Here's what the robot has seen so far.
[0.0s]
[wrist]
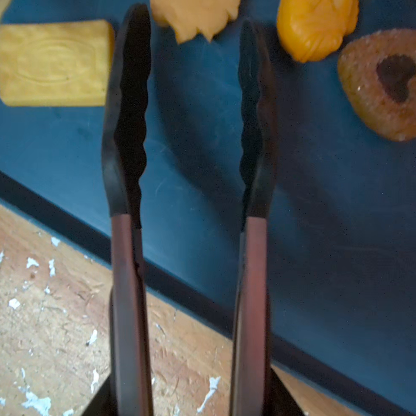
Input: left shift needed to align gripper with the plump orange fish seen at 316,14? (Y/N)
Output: N
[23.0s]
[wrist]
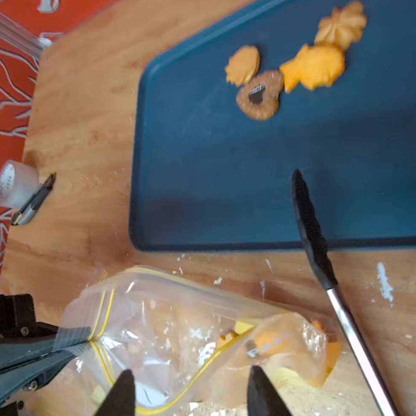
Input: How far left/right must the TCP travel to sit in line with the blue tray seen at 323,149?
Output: right by 0.12 m
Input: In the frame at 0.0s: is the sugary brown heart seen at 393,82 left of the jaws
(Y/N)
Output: N
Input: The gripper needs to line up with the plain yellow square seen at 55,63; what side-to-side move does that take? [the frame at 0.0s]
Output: left by 0.07 m
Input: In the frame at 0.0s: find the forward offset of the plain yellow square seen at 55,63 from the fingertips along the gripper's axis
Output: approximately 0.09 m
